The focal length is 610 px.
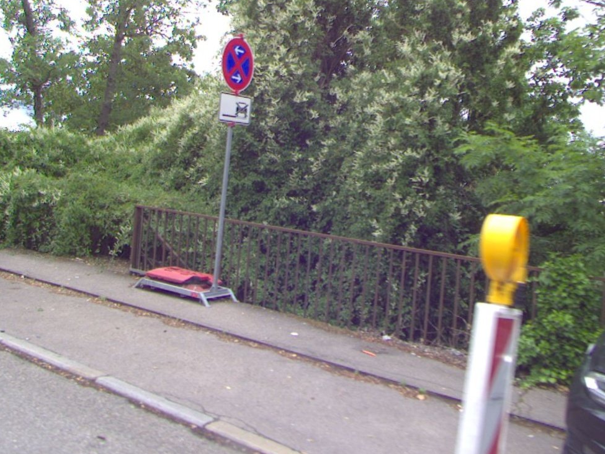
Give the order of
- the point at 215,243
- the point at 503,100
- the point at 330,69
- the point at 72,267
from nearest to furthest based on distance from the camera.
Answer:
the point at 215,243 < the point at 72,267 < the point at 503,100 < the point at 330,69

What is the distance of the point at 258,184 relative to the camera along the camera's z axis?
9836 millimetres

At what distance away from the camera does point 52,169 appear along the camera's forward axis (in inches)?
451

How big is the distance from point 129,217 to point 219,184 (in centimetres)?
153

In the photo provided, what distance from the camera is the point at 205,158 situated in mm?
11258

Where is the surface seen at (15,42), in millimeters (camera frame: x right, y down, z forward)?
(-8158, -5041, 17063)

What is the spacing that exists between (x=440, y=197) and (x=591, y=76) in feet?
8.85

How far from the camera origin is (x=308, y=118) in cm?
977

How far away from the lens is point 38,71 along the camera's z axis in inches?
598

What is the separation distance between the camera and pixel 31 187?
9.36 metres

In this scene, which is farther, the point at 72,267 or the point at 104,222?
the point at 104,222

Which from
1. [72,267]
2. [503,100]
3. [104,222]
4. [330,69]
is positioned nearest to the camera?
[72,267]

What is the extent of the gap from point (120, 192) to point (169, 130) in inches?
82.8

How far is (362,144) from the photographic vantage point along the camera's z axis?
29.6 feet

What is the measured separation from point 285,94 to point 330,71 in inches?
82.4

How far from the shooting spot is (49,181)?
961 centimetres

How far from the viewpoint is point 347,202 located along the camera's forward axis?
9153mm

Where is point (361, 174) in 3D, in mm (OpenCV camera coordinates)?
(787, -675, 8145)

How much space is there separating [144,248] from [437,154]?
4.23 metres

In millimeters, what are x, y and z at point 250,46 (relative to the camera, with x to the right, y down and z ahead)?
(-609, -2028, 7082)

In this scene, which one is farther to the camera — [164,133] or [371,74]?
[164,133]

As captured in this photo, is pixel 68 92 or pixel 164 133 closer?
pixel 164 133

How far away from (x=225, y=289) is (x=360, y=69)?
4468 millimetres
